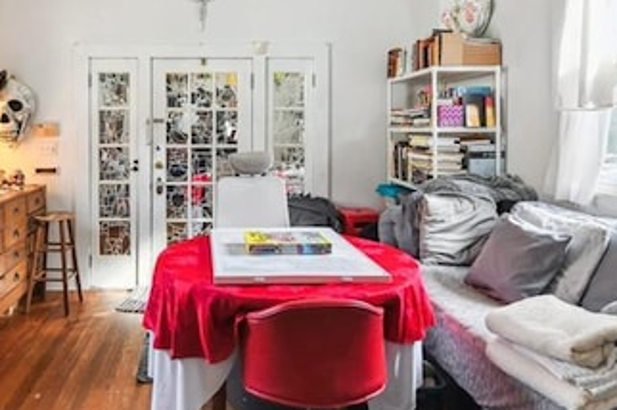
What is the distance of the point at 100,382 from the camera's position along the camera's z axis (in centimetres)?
291

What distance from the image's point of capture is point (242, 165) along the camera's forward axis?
3.42 metres

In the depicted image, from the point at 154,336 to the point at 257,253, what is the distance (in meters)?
0.59

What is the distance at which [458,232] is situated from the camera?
132 inches

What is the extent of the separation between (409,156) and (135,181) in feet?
7.04

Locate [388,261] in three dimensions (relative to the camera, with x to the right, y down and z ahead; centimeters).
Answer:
(32, 23, 253)

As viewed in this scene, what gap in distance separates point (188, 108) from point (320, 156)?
1163mm

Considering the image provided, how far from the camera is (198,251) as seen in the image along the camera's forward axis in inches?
101

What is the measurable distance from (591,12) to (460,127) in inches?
43.6

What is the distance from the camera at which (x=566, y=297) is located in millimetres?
2628

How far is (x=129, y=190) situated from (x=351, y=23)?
2290mm

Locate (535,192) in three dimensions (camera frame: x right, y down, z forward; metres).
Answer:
(1.30, -0.09, 3.63)

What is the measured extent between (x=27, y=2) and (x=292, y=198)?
266 centimetres

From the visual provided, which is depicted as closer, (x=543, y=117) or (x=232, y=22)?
(x=543, y=117)

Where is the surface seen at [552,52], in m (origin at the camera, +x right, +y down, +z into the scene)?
(1.33, -0.87, 3.38)

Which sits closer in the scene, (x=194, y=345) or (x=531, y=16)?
(x=194, y=345)

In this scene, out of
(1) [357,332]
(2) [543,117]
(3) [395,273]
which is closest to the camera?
(1) [357,332]

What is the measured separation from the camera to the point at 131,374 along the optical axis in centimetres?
303

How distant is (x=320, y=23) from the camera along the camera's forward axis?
4.58 metres

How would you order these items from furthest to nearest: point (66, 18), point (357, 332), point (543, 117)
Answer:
1. point (66, 18)
2. point (543, 117)
3. point (357, 332)

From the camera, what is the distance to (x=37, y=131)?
4.19 metres

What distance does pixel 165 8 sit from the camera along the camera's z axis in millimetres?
4293

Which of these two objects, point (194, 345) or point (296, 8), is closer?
point (194, 345)
